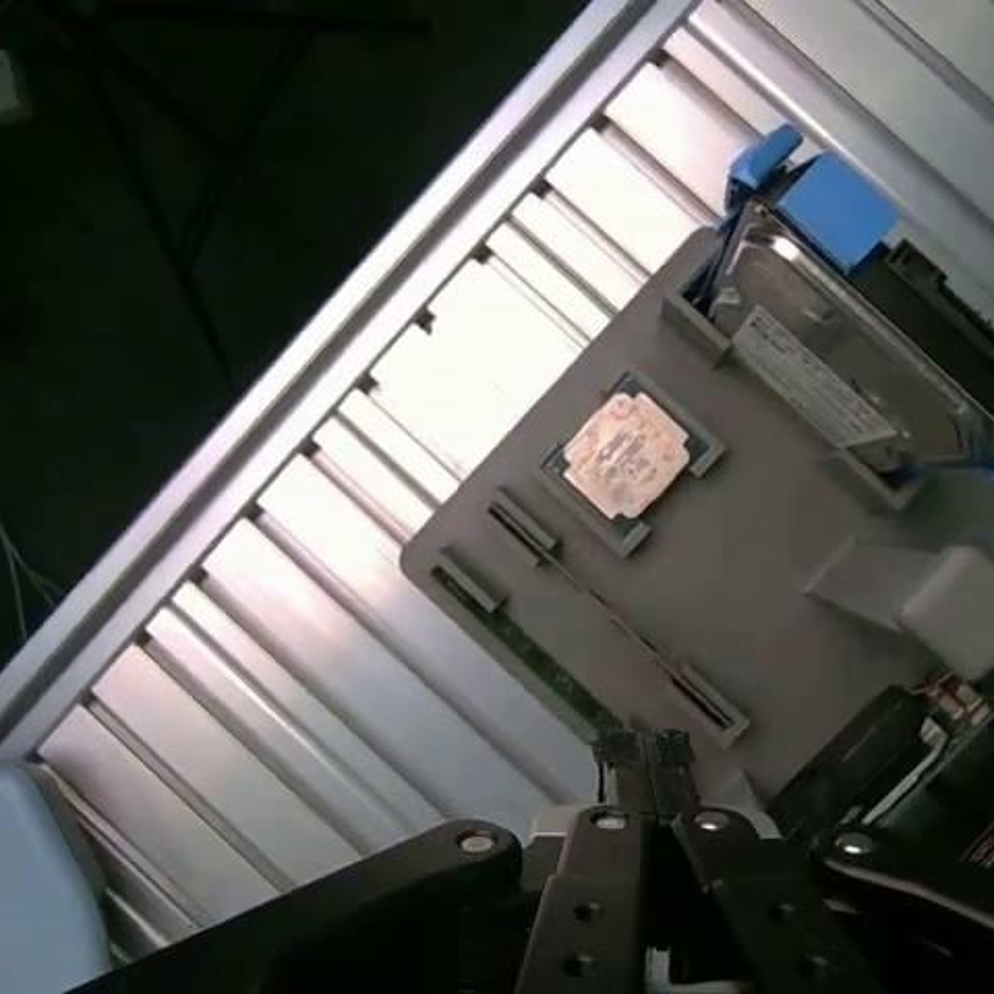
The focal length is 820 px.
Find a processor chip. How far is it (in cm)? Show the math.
Position in the image: (624, 456)
Opposite edges: (586, 499), (666, 413)
Size in pixels = √((666 − 586)² + (499 − 413)²) = 117 px
Real size ≈ 5.0 cm
Depth = focal length × real size / size in pixels = 820 × 5.0 / 117 = 35.0 cm
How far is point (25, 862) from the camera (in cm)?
34.7
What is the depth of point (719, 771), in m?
0.356
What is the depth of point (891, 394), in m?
0.241
